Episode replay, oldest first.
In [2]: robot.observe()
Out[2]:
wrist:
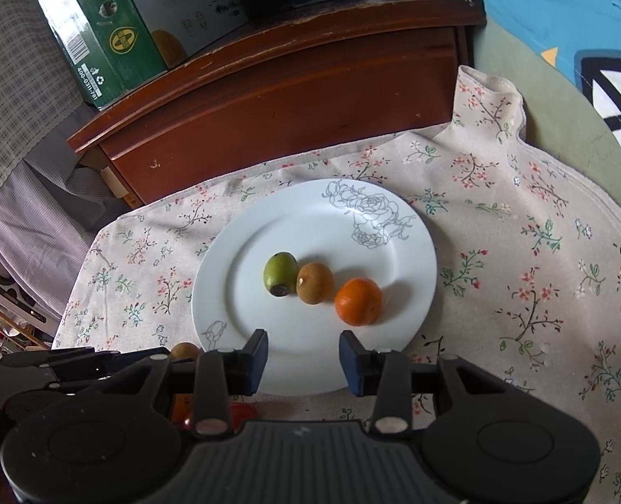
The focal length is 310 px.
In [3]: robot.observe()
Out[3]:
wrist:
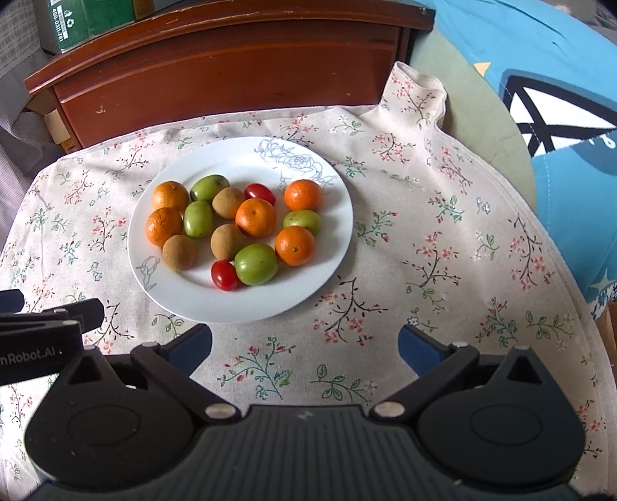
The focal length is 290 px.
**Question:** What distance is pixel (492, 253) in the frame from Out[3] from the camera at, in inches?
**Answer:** 8.3

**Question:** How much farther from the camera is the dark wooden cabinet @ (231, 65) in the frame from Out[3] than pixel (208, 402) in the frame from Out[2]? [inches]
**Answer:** 7.7

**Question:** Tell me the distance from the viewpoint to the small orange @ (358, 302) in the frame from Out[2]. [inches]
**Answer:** 7.6

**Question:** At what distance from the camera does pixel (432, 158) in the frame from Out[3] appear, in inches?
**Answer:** 10.8

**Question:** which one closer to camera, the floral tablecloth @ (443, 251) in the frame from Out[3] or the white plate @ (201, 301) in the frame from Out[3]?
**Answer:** white plate

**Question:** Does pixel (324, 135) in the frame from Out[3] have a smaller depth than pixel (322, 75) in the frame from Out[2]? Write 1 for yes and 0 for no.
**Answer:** 0

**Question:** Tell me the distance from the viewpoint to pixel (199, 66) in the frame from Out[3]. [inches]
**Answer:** 9.8

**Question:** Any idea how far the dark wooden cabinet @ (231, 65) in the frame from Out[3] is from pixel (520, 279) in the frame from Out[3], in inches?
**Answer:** 13.7

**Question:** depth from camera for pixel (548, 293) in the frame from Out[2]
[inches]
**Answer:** 7.0

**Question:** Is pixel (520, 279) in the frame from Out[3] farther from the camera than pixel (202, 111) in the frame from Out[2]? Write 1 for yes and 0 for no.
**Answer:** 0

